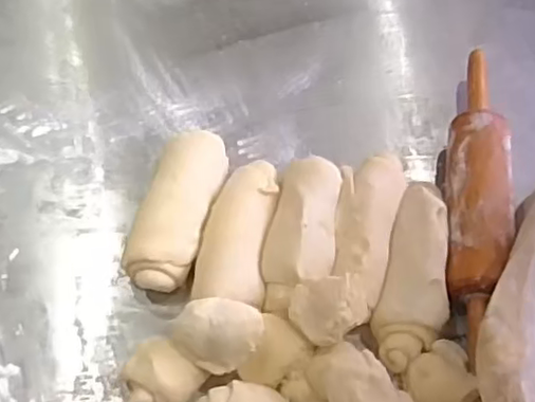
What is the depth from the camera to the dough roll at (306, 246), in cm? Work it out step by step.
Opposite edges: (321, 157), (282, 316)
Actual span across the view ≈ 13.1 cm
Span in pixels = √((321 − 282)² + (316 − 157)²) = 164 px
Focal length ≈ 670 px
Depth = focal length × actual span / span in pixels = 670 × 13.1 / 164 = 53.5 cm
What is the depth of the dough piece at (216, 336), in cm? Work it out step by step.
Opposite edges: (170, 331), (263, 331)
Actual span across the view ≈ 6.4 cm
Span in pixels = 263 − 170 = 93 px
Depth = focal length × actual span / span in pixels = 670 × 6.4 / 93 = 46.1 cm
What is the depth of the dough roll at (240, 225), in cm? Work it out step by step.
Opposite edges: (253, 161), (234, 300)
Actual span across the view ≈ 11.1 cm
Span in pixels = √((253 − 234)² + (300 − 161)²) = 140 px
Depth = focal length × actual span / span in pixels = 670 × 11.1 / 140 = 53.1 cm
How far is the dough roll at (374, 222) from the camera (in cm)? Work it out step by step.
Opposite edges: (395, 157), (361, 300)
Actual span across the view ≈ 12.0 cm
Span in pixels = √((395 − 361)² + (300 − 157)²) = 147 px
Depth = focal length × actual span / span in pixels = 670 × 12.0 / 147 = 54.7 cm
